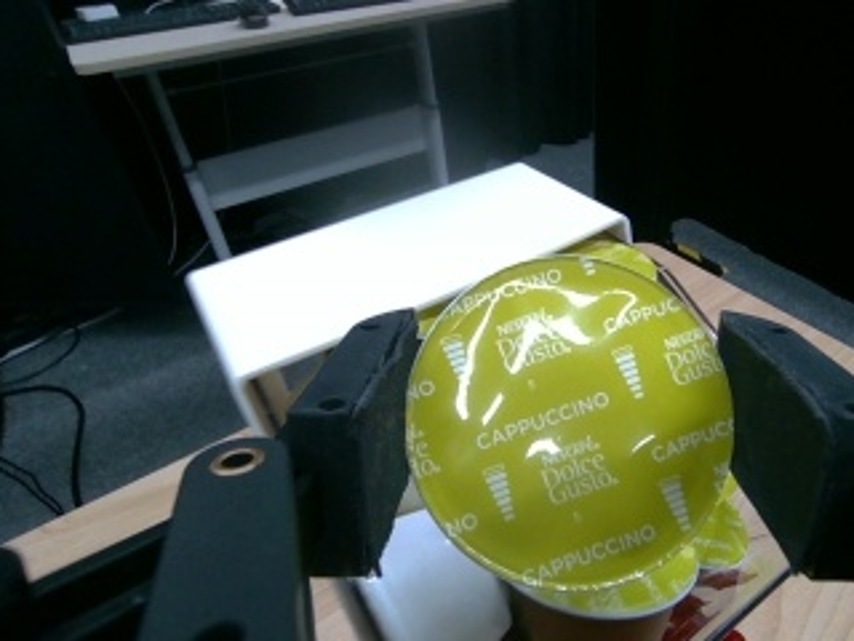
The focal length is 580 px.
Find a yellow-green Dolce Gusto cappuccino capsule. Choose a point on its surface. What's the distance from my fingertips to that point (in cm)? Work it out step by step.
Where the fingertips would meet: pixel (559, 359), depth ≈ 11.4 cm
Yellow-green Dolce Gusto cappuccino capsule: pixel (569, 412), depth ≈ 8.2 cm
Ahead = object depth − fingertip depth = 8.2 − 11.4 = -3.2 cm
Right of the fingertips ≈ -0.1 cm
Down from the fingertips ≈ 0.6 cm
Distance = √(ahead² + right² + down²) = √((-3.2)² + (-0.1)² + 0.6²) = 3.3 cm
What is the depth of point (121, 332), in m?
1.63
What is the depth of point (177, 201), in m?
1.71
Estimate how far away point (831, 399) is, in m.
0.07
